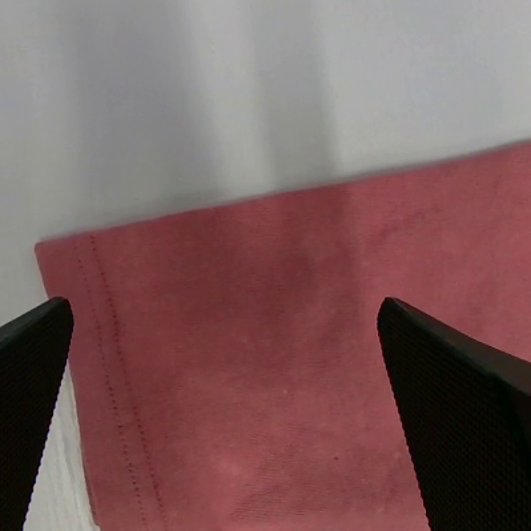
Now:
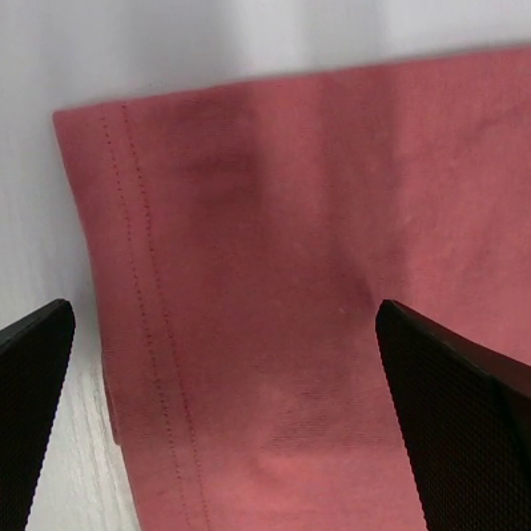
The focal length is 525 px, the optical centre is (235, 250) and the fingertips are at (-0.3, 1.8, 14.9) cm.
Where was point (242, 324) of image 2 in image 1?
[201, 409]
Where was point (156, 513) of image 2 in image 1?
out of view
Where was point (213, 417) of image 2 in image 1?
[180, 494]
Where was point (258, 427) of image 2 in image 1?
[221, 501]
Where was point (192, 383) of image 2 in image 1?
[160, 465]
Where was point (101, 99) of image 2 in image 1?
[73, 231]
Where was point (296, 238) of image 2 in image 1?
[243, 333]
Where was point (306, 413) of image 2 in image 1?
[262, 485]
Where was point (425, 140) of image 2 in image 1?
[341, 246]
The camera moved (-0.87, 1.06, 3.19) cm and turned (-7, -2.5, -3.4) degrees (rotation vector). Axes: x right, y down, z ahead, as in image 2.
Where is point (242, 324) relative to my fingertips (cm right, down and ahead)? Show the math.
Match in image 1: (201, 409)
Lens distortion: small
Corrected for the turn = (201, 409) rotated by (7, 2.5, 3.4) degrees = (217, 339)
Shift in x = 217 - 242 = -25 px
Pixels from centre = 217 - 235 = -18 px
Depth = (focal length · move right - pixels from centre · move ahead) / shift = (525 · (-0.87) - (-18) · 3.19) / (-25) = (-456.75 - (-57.42)) / (-25) = -399.33 / (-25) = 16.0 cm
Right of the camera = (x - centre x) · depth / focal length = (242 - 235) · 16.0 / 525 = 0.2 cm
Down from the camera = (y - centre y) · depth / focal length = (324 - 250) · 16.0 / 525 = 2.3 cm
Offset = (right, down, depth) - fingertips = (0.2, 2.3, 16.0) - (-0.3, 1.8, 14.9) = (0.5, 0.5, 1.1) cm
Between the fingers? maybe
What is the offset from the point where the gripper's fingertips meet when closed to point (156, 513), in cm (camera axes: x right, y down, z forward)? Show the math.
Match in image 1: out of view, so can't triangulate
Depth by eye ≈ 17.2 cm
Right of the camera = (x - centre x) · depth / focal length = (156 - 235) · 17.2 / 525 = -2.6 cm
Down from the camera = (y - centre y) · depth / focal length = (513 - 250) · 17.2 / 525 = 8.6 cm
Offset = (right, down, depth) - fingertips = (-2.6, 8.6, 17.2) - (-0.3, 1.8, 14.9) = (-2.3, 6.8, 2.3) cm
Between the fingers? no
